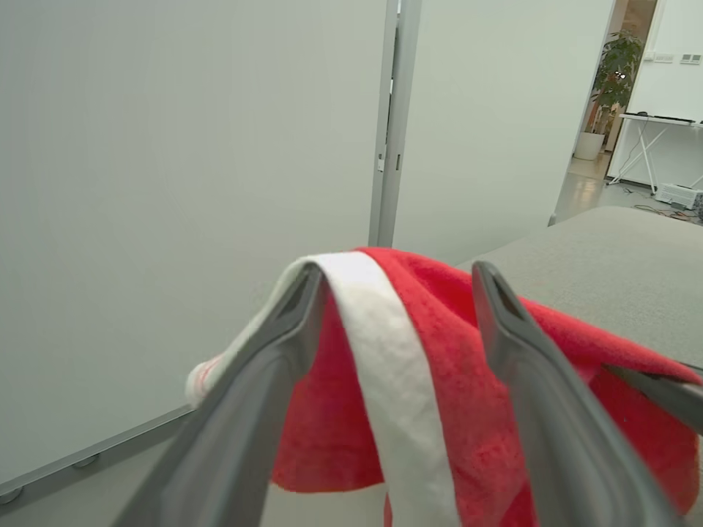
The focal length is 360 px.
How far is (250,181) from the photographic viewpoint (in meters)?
0.570

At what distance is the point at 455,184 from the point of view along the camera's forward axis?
2.955ft

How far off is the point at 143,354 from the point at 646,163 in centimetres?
387.3

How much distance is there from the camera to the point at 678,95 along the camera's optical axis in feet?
8.395

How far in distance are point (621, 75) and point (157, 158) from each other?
4627 millimetres

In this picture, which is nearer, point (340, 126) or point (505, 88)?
point (340, 126)

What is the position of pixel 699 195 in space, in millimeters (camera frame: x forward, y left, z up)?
(2351, -2633, 511)

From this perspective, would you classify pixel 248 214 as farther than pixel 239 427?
Yes

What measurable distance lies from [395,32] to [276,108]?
277 millimetres

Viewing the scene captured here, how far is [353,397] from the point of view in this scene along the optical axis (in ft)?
0.429

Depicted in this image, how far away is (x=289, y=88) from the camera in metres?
0.547

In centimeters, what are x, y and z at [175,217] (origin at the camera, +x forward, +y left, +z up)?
(52.4, 24.6, 6.6)

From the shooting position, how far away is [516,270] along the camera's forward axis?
22.51 inches

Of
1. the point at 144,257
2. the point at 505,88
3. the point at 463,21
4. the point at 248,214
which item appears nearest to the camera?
the point at 144,257

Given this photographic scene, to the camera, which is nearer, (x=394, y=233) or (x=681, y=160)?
(x=394, y=233)

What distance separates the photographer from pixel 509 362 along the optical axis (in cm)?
7.8

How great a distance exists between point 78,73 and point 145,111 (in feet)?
0.238

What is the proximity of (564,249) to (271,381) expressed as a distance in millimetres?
738

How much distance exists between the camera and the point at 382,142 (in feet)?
2.329

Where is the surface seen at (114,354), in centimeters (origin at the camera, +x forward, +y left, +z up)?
(54.5, 34.0, -13.1)

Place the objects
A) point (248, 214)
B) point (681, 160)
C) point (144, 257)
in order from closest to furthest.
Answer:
point (144, 257), point (248, 214), point (681, 160)

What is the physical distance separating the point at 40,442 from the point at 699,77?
4092 mm

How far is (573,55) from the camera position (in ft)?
3.303
